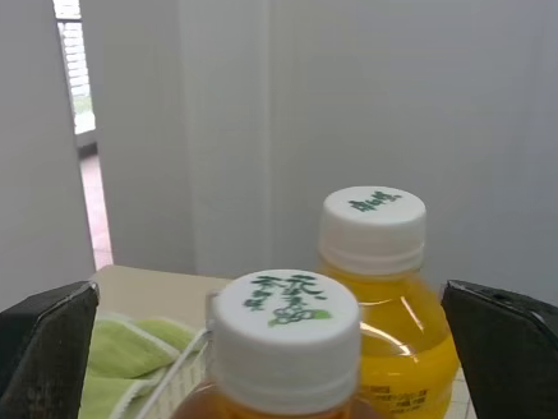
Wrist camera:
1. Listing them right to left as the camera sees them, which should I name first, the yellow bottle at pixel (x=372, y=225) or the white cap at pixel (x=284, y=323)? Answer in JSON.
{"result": "the yellow bottle"}
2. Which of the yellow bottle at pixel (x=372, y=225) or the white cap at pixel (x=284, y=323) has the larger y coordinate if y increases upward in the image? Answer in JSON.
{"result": "the yellow bottle"}
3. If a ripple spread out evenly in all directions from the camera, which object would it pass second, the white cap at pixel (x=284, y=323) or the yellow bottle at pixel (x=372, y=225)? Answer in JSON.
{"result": "the yellow bottle"}
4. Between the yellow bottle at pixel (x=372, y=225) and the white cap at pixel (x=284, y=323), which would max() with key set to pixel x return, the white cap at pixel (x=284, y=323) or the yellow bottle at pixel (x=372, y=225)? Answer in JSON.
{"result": "the yellow bottle"}
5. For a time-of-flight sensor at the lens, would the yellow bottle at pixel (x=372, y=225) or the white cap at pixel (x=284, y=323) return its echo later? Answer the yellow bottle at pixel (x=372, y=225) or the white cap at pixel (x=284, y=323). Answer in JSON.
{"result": "the yellow bottle"}
